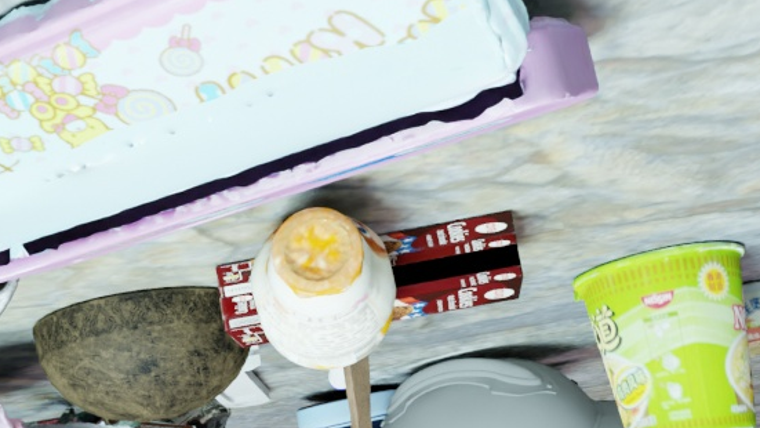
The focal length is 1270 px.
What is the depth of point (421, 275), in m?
0.603
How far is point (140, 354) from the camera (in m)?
0.661
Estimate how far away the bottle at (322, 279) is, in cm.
53.8
